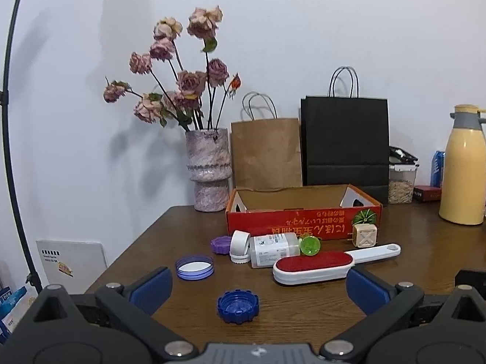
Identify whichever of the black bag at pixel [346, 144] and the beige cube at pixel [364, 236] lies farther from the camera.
the black bag

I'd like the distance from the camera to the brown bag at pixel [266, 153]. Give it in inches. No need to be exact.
It's about 32 in away.

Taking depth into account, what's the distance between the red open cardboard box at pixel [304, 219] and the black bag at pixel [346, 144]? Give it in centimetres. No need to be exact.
Roughly 33 cm in a straight line.

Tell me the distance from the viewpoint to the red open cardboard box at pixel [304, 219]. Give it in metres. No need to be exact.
Depth: 0.55 m.

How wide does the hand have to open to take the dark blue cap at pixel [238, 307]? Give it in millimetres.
54 mm wide.

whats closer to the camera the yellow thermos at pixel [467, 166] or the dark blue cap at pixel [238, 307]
That would be the dark blue cap.

